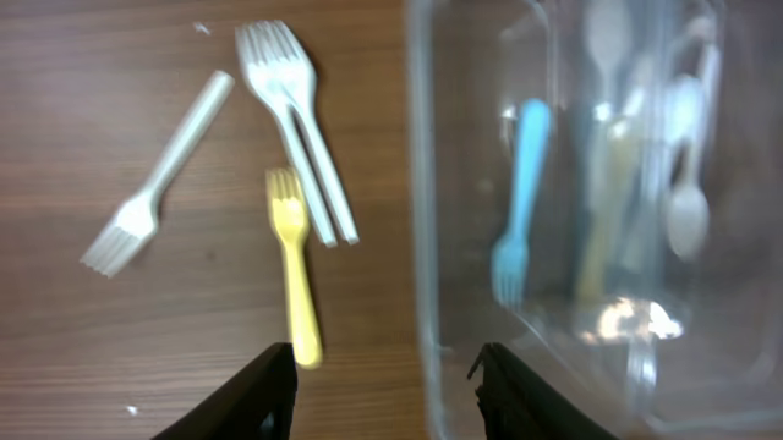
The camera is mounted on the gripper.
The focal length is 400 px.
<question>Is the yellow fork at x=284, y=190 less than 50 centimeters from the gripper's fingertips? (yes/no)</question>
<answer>yes</answer>
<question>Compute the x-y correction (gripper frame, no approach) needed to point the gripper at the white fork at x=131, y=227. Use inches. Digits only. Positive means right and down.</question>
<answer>(-7.6, 2.4)</answer>
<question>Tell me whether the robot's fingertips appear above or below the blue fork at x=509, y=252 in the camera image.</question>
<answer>below</answer>
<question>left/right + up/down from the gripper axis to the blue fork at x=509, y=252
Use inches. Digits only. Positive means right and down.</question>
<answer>(3.8, 3.7)</answer>
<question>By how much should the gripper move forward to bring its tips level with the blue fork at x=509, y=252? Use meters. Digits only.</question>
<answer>0.211</answer>
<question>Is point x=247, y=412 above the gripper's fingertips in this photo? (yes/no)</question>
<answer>no</answer>
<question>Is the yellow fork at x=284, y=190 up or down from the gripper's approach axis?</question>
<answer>down</answer>
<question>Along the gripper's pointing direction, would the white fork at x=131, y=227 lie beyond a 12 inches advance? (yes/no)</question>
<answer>no</answer>
